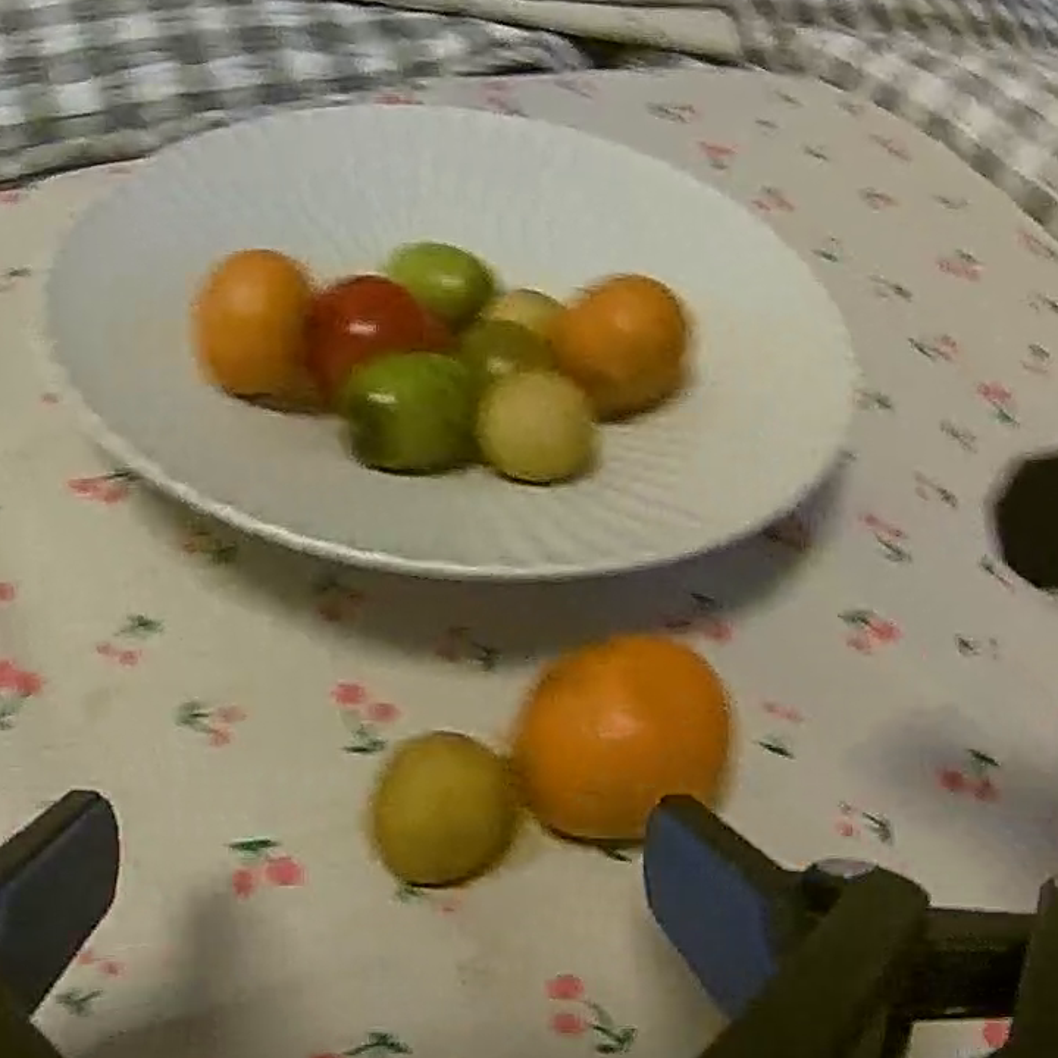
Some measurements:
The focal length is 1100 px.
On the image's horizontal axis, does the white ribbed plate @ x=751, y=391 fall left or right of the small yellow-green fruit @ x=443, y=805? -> Right
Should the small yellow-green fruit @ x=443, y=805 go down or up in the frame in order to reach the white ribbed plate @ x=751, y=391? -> Up
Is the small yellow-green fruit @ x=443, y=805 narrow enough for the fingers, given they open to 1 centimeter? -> No
